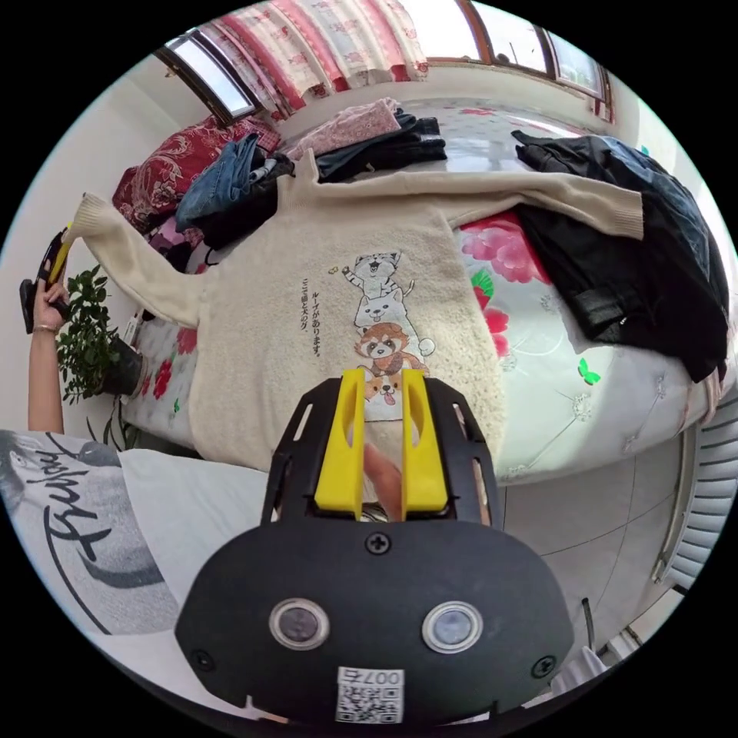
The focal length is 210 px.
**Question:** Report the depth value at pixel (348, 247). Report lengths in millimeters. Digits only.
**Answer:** 336

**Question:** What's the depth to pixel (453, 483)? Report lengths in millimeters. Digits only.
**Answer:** 63

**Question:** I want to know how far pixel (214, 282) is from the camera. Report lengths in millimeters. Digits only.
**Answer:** 454

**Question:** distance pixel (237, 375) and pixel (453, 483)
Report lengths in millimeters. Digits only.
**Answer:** 363

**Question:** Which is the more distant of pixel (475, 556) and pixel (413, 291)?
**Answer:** pixel (413, 291)

